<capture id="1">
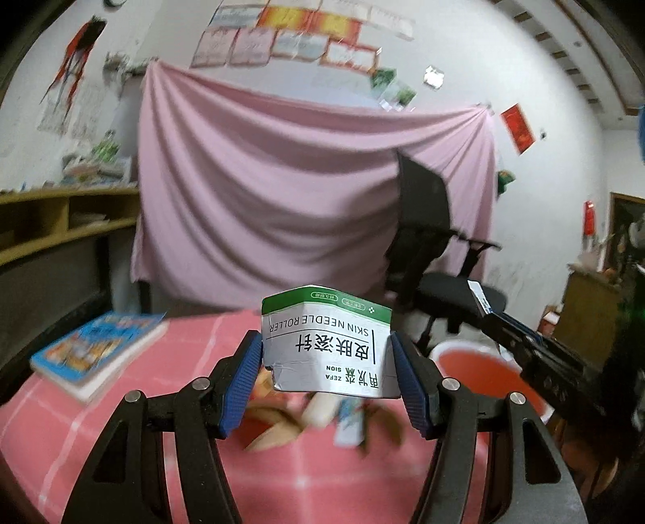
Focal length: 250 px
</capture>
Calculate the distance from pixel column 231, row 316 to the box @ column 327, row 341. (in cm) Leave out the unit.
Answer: 32.0
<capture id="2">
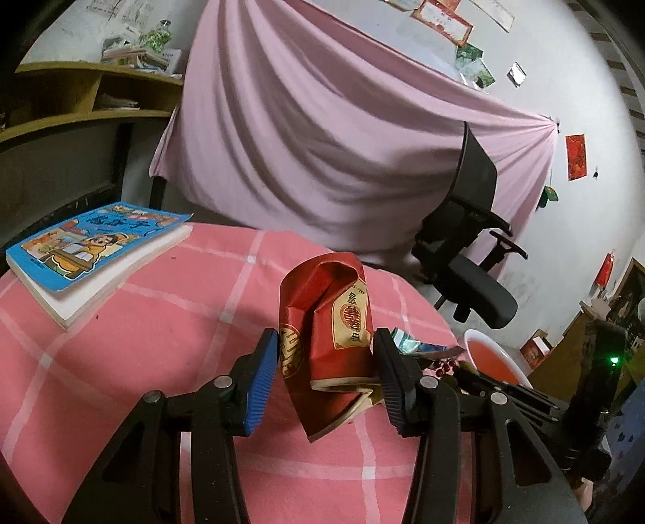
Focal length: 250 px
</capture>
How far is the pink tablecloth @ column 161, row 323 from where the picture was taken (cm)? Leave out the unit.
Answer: 14.6
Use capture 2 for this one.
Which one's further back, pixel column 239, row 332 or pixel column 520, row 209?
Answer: pixel column 520, row 209
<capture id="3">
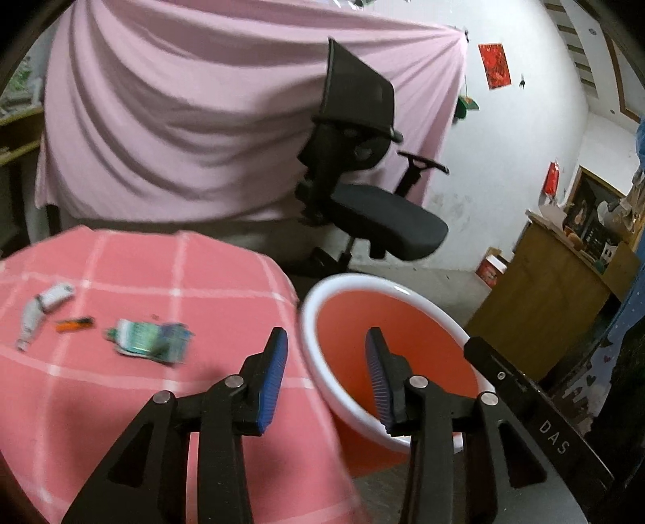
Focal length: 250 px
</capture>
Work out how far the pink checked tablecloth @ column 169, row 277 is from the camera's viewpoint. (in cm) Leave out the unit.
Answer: 21.6
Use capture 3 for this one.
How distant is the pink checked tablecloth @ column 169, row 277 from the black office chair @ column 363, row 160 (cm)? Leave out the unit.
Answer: 90.6
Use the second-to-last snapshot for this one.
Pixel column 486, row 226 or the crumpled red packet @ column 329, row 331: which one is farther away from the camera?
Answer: pixel column 486, row 226
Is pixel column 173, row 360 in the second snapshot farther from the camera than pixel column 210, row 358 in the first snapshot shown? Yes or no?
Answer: no
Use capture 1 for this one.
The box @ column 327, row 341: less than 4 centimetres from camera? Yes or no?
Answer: no
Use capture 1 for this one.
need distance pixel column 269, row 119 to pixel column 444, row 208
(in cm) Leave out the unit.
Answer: 88.8
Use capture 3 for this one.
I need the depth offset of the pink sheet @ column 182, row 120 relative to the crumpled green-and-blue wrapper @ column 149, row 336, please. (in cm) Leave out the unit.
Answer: 48.5
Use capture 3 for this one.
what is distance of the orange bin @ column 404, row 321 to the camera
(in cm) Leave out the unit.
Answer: 39.5
